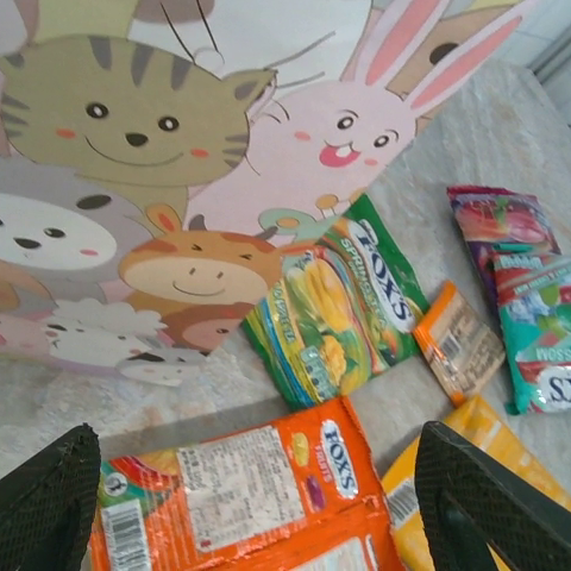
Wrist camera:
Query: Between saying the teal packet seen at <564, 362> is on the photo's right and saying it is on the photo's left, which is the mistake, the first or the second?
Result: The second.
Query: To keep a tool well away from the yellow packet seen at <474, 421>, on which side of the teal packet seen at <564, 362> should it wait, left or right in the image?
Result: Right.
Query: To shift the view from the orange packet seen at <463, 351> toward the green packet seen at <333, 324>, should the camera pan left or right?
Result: Left.
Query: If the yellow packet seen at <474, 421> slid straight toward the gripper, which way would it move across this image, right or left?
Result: Left.
